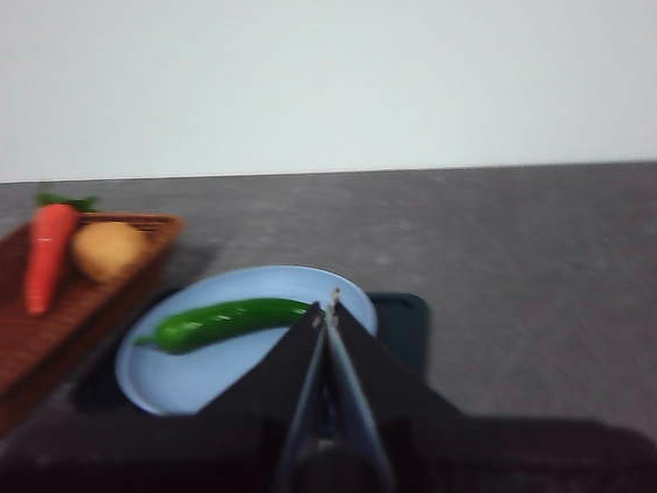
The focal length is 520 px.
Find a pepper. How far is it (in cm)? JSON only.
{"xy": [191, 329], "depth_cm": 42.4}
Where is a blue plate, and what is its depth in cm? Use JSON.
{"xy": [168, 384], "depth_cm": 40.1}
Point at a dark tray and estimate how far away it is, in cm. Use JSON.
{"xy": [402, 312], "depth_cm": 46.0}
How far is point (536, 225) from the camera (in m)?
0.58
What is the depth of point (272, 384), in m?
0.09
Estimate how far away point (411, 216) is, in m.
0.64
